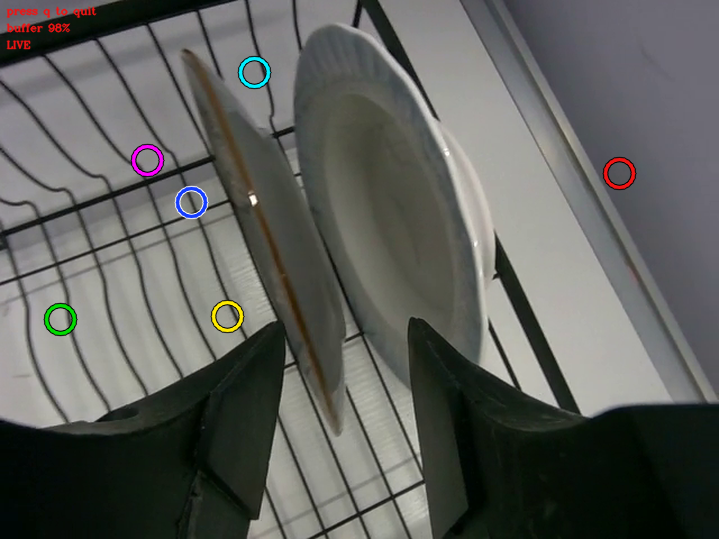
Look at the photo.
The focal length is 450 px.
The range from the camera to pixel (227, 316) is 13.4 inches.
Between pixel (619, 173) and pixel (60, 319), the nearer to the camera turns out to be pixel (60, 319).
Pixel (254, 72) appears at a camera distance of 14.9 inches.
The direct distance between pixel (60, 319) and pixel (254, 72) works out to 9.9 inches.
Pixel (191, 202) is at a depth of 13.8 inches.
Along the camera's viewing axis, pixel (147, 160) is 14.0 inches out.
